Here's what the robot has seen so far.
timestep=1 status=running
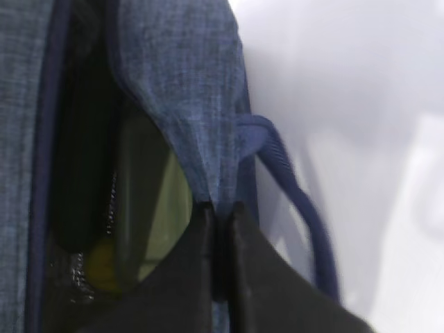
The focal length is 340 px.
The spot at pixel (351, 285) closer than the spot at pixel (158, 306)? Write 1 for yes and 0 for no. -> 0
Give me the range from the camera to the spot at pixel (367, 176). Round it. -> 7 inches.
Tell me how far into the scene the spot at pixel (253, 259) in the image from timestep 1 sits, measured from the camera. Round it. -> 3 inches.
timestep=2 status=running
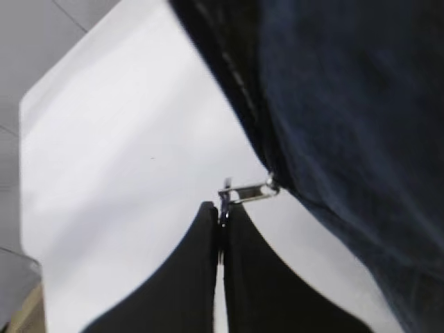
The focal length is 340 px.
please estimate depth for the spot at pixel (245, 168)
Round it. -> 9 inches.
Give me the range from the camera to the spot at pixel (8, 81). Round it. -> 39 inches.
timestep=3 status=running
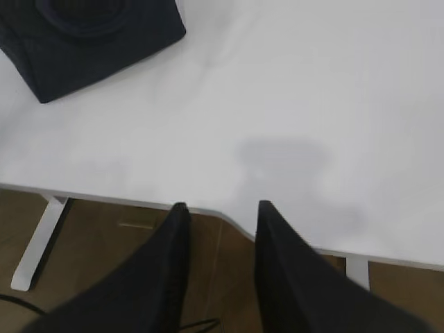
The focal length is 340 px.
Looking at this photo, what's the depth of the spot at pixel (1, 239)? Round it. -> 51 inches.
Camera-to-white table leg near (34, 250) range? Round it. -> 49 inches.
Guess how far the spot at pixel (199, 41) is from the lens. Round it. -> 20 inches.
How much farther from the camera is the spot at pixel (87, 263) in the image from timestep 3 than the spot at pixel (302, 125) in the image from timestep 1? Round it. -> 39 inches.
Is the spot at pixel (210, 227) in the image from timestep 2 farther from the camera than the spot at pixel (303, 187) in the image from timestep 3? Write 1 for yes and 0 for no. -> 0
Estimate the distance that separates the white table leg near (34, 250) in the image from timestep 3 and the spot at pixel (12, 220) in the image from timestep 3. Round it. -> 7 inches.
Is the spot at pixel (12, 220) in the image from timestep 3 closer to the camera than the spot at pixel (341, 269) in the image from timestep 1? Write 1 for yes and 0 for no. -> 0
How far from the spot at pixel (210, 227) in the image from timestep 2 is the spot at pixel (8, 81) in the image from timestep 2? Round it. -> 43 inches.
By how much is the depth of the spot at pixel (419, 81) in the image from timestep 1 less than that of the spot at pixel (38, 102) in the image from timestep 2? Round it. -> 17 inches.
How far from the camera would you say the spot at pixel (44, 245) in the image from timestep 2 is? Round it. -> 13 inches.
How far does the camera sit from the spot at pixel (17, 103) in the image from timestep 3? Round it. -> 19 inches.
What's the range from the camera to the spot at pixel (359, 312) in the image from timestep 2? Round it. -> 6 inches.
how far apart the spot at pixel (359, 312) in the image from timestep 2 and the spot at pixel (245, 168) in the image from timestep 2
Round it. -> 5 inches.
